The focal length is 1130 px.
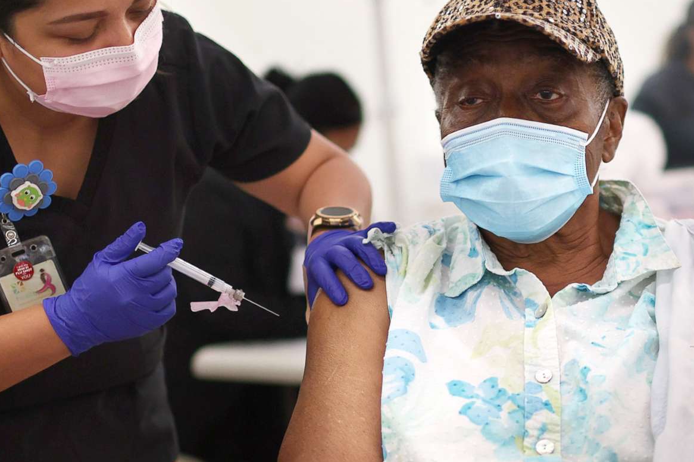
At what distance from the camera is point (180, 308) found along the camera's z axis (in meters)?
2.91

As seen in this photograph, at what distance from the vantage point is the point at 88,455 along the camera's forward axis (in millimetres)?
1452

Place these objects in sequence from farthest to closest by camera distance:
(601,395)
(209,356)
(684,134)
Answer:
(684,134) → (209,356) → (601,395)

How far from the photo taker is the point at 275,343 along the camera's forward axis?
2.88 m

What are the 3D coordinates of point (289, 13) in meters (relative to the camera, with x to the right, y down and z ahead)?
(-0.30, -1.17, 6.34)

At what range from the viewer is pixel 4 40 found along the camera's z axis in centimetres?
135

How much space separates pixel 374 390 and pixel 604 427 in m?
0.25

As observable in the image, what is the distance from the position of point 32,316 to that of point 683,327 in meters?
0.70

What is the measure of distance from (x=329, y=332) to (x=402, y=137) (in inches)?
119

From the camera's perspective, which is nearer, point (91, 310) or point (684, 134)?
point (91, 310)

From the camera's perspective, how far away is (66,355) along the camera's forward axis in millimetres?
1312

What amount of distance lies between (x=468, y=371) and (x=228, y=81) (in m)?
0.62

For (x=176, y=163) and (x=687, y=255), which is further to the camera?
(x=176, y=163)

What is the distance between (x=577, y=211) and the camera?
130cm

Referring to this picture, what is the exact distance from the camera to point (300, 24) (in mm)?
6320

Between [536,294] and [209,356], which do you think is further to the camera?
[209,356]

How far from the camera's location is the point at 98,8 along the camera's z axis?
1.32 m

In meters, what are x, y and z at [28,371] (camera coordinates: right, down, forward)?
(-0.35, 0.16, 1.30)

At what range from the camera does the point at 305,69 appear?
20.8 ft

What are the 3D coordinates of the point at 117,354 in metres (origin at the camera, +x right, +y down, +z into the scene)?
(-0.29, 0.16, 1.47)

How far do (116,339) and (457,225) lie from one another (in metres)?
0.42

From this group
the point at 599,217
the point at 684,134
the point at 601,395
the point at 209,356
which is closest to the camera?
the point at 601,395

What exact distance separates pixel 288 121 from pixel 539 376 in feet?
2.12
